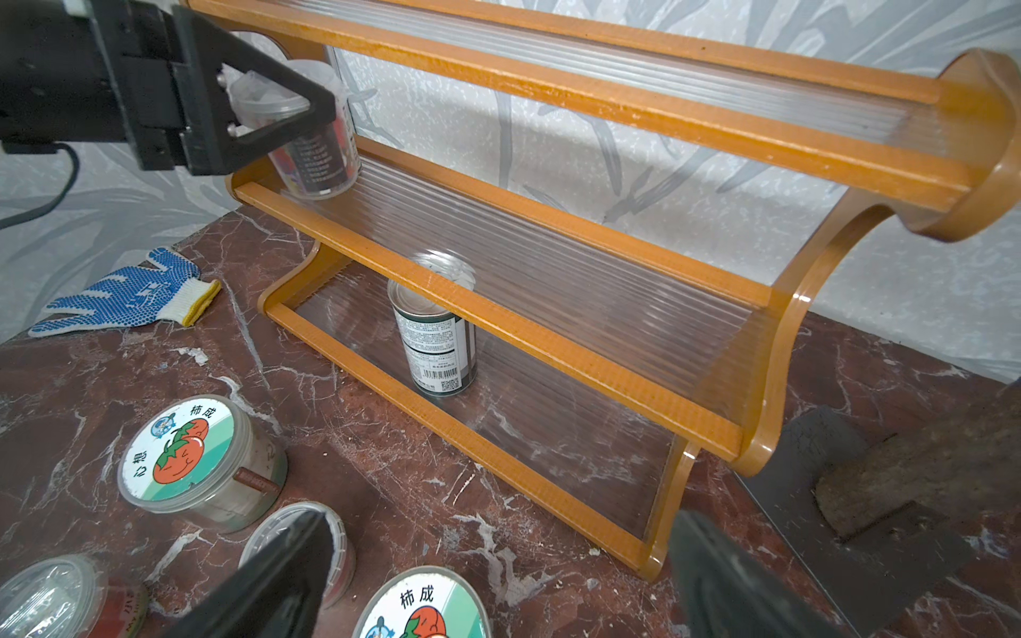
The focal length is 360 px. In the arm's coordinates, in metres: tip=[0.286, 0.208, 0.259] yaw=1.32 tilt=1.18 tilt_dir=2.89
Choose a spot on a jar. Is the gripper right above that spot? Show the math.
Jar: pixel (203, 468)
Spot straight below the gripper: (505, 613)
Offset right in the picture ≈ -0.224 m
Offset up in the picture ≈ 0.073 m
Picture right, in the arm's axes = (cos(yaw), sin(yaw)) = (cos(1.32), sin(1.32)) = (0.248, 0.969)
Picture up, in the arm's axes = (-sin(yaw), cos(yaw)) = (-0.969, 0.248)
Move = offset right · picture right + offset up · picture up = -0.224 · (0.248, 0.969) + 0.073 · (-0.969, 0.248) = (-0.126, -0.199) m
New position = tip + move = (0.286, 0.208) + (-0.126, -0.199) = (0.160, 0.009) m
Length of the move = √((-0.126)² + (-0.199)²) = 0.236 m
Lined up (within 0.02 m)? 0.236 ≥ 0.02, so no
